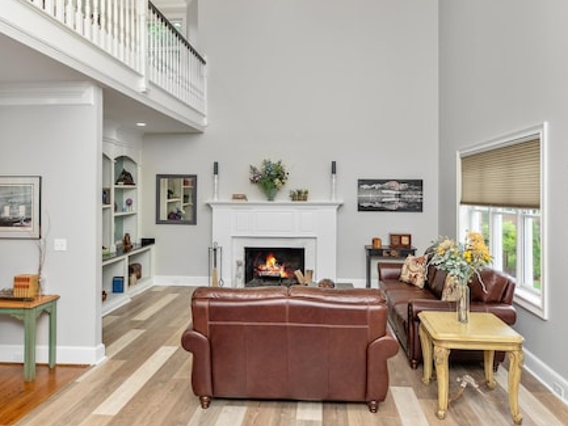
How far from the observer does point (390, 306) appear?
5191mm

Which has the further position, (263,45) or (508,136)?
(263,45)

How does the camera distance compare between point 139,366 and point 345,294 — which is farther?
point 139,366

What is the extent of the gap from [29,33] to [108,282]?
14.1ft

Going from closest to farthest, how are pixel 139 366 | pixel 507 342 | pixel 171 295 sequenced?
pixel 507 342 < pixel 139 366 < pixel 171 295

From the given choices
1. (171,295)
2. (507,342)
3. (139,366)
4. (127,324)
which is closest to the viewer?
(507,342)

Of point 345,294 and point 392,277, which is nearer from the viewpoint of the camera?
point 345,294

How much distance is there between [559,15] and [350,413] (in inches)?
138

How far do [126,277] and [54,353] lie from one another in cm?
264

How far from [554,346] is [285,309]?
2283mm

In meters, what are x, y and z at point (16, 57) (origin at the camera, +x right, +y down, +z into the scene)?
(-2.06, -1.20, 3.44)

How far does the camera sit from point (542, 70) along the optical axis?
3.79m

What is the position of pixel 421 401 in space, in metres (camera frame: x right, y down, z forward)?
(1.07, 1.45, 3.55)

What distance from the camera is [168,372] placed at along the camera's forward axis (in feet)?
13.7

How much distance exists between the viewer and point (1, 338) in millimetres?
4461

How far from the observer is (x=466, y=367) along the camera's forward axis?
13.8 feet

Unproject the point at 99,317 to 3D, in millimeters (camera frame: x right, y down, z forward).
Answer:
(-1809, 1020, 4511)

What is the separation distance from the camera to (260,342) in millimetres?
3357

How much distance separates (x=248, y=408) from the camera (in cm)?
347

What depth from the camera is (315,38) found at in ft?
24.4

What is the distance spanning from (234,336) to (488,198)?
11.3 feet

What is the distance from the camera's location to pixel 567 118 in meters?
3.44

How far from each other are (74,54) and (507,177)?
4.28m
